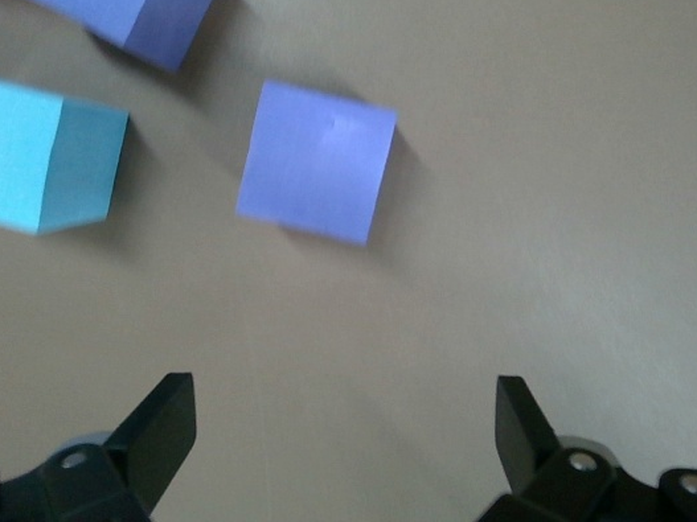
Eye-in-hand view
1. If the purple block at [318, 146] is nudged a bit to the right in the camera view, does the horizontal gap between it and the light blue block at [33, 152] shrink?
No
2. Were this image turned on its side counterclockwise, would the light blue block at [33, 152] be shown below or above the purple block at [318, 146]?
Below
